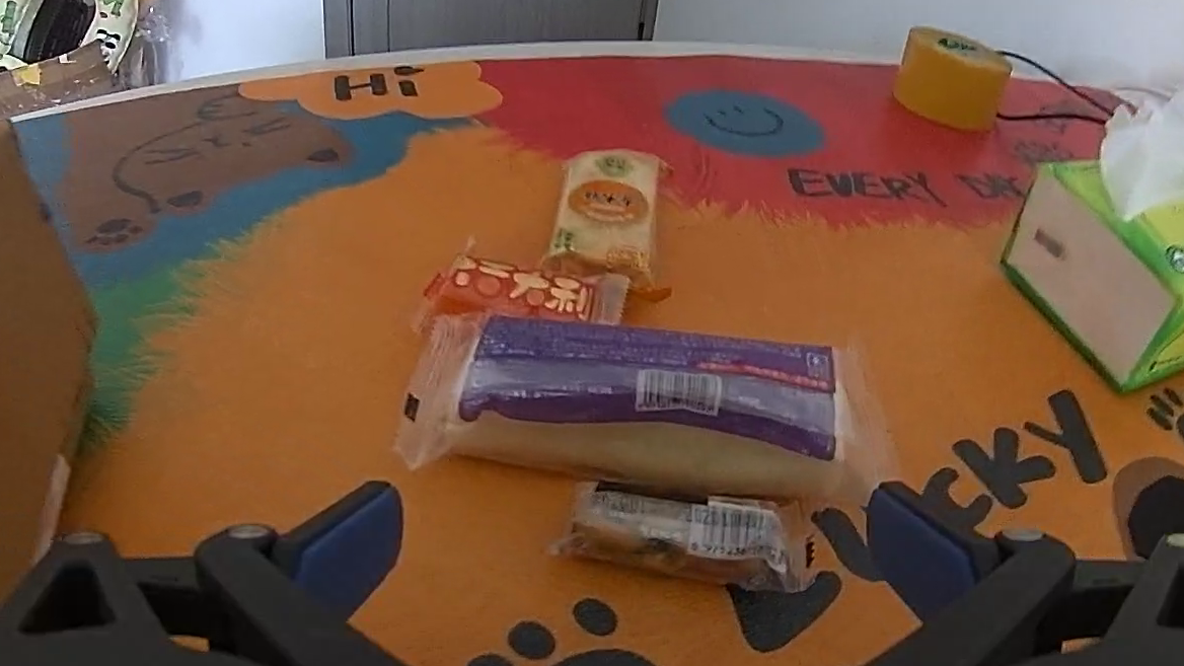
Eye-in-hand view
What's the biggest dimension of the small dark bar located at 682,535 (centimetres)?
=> roughly 6.1 centimetres
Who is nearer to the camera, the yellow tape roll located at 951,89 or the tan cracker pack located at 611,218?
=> the tan cracker pack
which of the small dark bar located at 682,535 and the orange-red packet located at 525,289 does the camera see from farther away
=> the orange-red packet
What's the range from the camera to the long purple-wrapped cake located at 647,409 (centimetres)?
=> roughly 19.4 centimetres
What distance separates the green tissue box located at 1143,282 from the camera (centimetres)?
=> roughly 25.0 centimetres
